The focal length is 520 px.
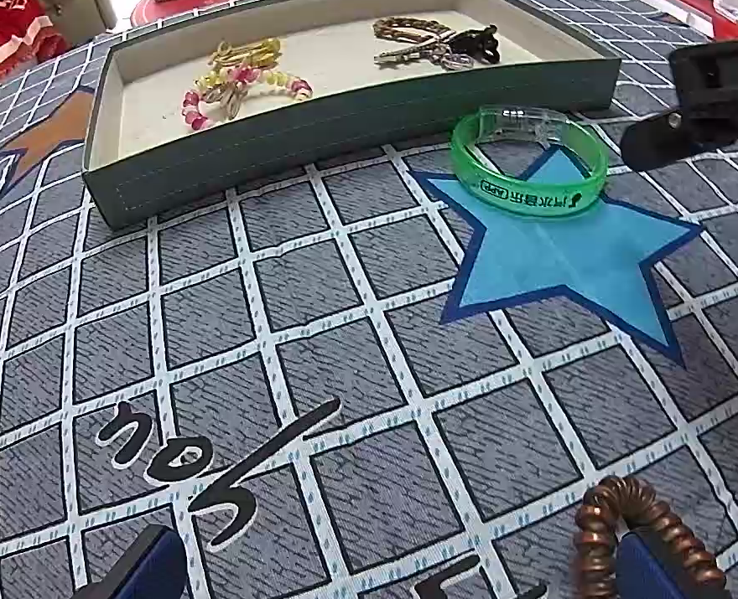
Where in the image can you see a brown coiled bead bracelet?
(596, 563)

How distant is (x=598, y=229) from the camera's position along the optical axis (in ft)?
0.677

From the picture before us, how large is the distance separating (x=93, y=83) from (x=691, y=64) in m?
0.437

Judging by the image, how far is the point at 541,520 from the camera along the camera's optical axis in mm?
129

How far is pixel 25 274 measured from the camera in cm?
21.6

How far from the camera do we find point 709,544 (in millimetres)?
116

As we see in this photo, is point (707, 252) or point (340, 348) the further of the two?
point (707, 252)

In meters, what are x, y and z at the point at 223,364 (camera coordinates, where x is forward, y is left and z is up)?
(0.171, 0.050, -0.021)

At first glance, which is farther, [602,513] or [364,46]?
[364,46]

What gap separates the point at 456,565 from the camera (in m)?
0.122

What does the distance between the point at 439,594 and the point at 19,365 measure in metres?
0.184

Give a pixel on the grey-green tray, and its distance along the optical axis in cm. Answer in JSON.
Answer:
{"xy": [311, 144], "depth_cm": 23.7}

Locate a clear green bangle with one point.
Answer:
(529, 194)

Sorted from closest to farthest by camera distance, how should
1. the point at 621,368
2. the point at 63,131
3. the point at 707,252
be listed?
1. the point at 621,368
2. the point at 707,252
3. the point at 63,131

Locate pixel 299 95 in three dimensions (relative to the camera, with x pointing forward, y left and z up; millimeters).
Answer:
(280, 40, 118)

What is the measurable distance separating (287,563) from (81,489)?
75 millimetres

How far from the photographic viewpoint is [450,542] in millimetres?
127

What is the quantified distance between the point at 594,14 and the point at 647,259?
1.212 ft

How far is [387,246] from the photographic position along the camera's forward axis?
203mm

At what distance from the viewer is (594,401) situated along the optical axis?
0.500 feet
